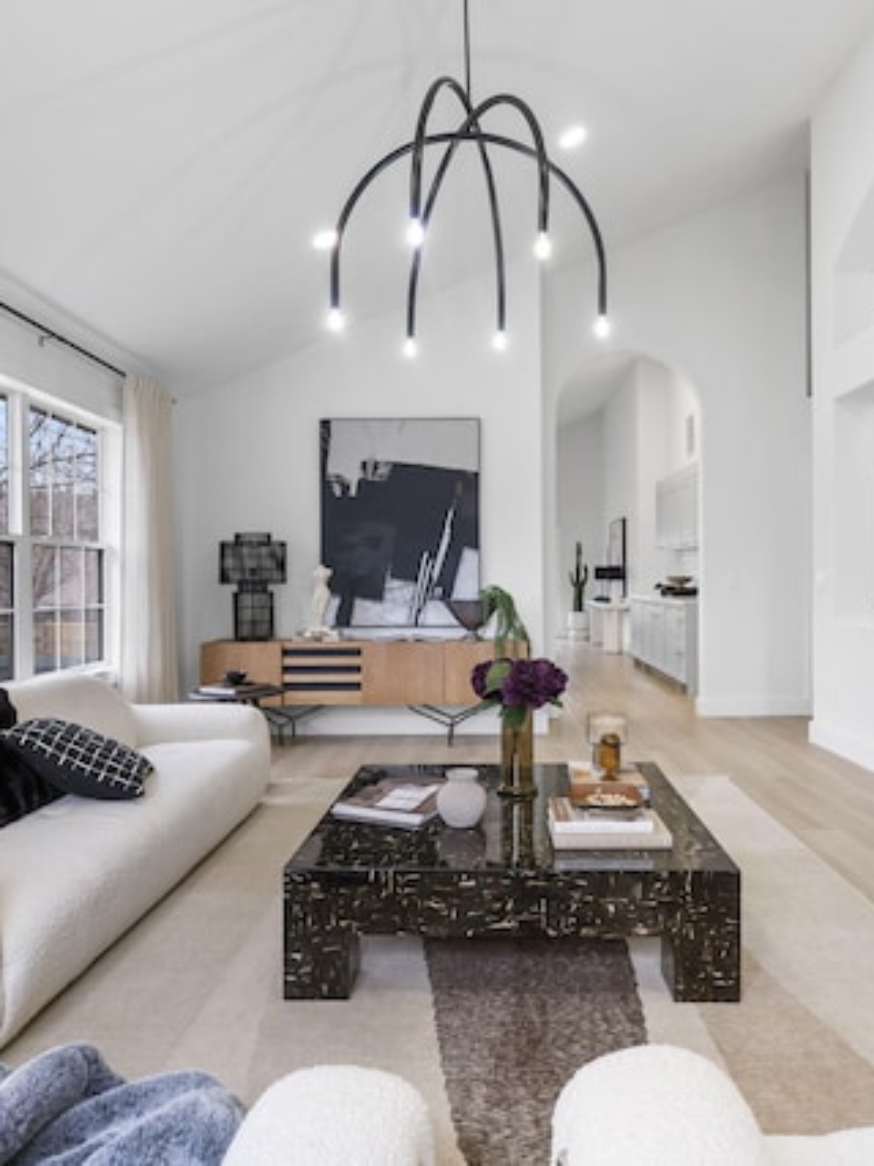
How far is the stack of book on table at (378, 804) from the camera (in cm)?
257.2
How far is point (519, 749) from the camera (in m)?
2.75
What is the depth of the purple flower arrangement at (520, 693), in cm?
265.6
